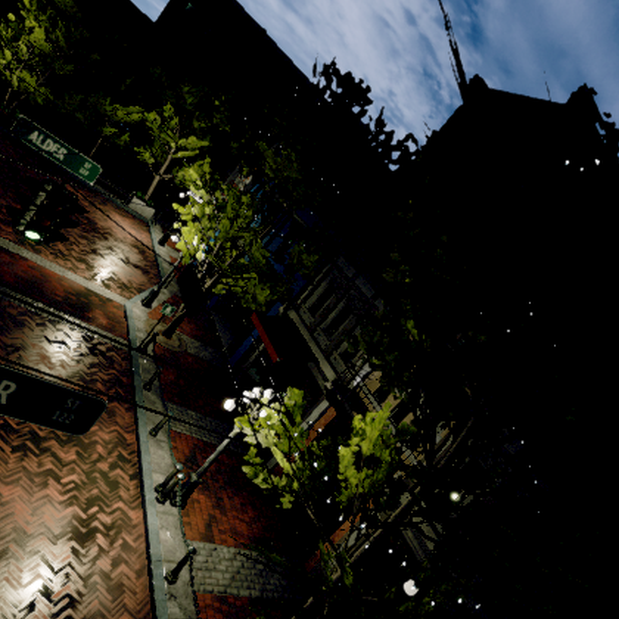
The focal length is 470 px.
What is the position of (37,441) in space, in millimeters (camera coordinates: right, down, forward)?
(-5776, 2858, 10481)

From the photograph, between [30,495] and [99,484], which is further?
[99,484]

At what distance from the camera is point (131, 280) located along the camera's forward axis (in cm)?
2088

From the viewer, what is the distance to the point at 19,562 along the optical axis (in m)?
8.10

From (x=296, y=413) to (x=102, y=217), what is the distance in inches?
837

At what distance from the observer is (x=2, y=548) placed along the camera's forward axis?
8.11m

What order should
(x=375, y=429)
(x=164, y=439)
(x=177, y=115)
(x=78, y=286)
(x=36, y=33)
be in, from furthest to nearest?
(x=177, y=115), (x=36, y=33), (x=78, y=286), (x=164, y=439), (x=375, y=429)

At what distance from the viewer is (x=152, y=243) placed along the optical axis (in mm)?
26716

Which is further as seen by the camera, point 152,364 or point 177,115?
point 177,115

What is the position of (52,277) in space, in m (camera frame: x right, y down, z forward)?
(-8.50, -0.99, 16.65)

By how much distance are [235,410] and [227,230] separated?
20.8 ft

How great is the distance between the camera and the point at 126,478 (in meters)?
11.2

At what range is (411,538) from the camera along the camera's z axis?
1045 cm

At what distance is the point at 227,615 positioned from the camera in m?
9.59

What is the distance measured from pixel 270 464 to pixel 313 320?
551cm

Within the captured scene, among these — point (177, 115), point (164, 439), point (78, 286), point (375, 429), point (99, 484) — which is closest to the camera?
point (375, 429)

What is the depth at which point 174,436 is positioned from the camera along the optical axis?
1351cm

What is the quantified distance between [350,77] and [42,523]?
515 inches

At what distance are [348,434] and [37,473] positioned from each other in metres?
7.59

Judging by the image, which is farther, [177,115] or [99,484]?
[177,115]

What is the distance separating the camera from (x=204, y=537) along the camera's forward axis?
11017 mm

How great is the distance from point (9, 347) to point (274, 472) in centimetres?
810

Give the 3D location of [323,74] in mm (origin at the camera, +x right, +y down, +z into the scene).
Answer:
(521, -7717, 16145)
